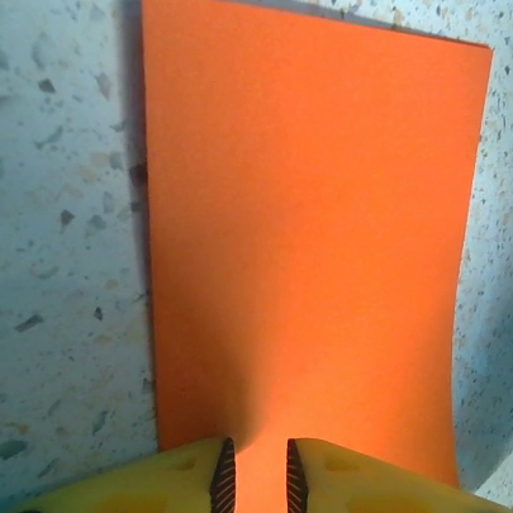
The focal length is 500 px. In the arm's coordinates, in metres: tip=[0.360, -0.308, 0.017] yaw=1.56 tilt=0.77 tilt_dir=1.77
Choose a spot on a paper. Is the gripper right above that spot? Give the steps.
Paper: at (303, 231)
Spot straight below the gripper: (240, 448)
Error right in the image ≈ 0.016 m
Error up in the image ≈ 0.042 m
Image right, in the arm's axes = (cos(yaw), sin(yaw)) = (cos(1.56), sin(1.56)) = (0.011, 1.000)
Image up, in the arm's axes = (-sin(yaw), cos(yaw)) = (-1.000, 0.011)
Move = error right × image right + error up × image up = 0.016 × (0.011, 1.000) + 0.042 × (-1.000, 0.011) = (-0.042, 0.016) m
Goal = tip + move = (0.360, -0.308) + (-0.042, 0.016) = (0.318, -0.292) m
Length of the move = √((-0.042)² + 0.016²) = 0.045 m
Lined up (within 0.02 m)? 0.045 ≥ 0.02, so no
